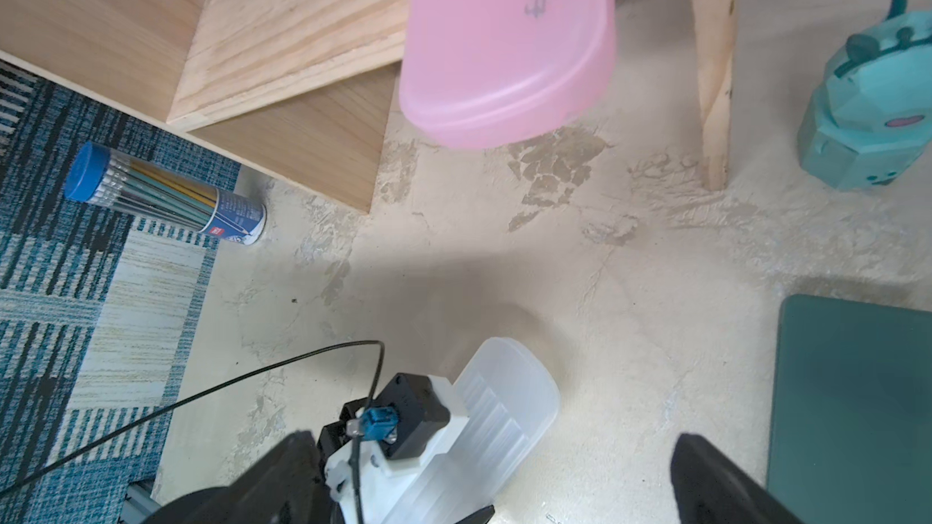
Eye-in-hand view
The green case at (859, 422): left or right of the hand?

right

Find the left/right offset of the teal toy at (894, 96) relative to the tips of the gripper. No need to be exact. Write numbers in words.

one hundred ninety-three millimetres to the right

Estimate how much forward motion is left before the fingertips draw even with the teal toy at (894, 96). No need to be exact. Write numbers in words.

one hundred thirty-three millimetres

